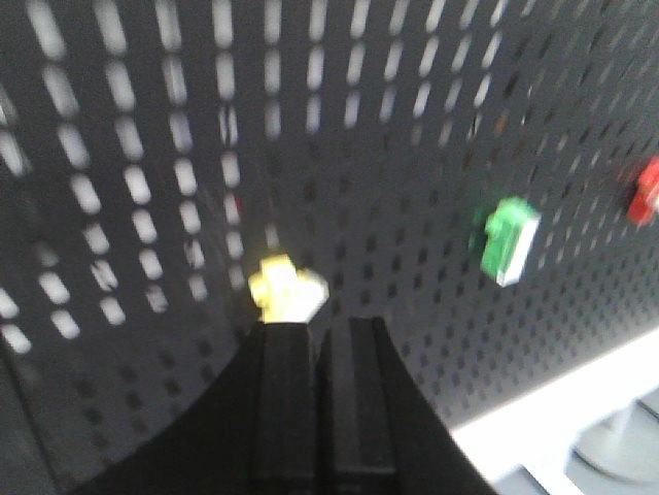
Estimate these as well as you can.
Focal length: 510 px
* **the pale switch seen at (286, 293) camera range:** 20.4 centimetres
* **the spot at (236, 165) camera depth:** 18.2 centimetres
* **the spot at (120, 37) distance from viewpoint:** 14.8 centimetres
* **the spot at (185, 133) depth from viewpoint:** 16.9 centimetres
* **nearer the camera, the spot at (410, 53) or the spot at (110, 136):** the spot at (110, 136)
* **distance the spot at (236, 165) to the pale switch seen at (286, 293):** 5.6 centimetres
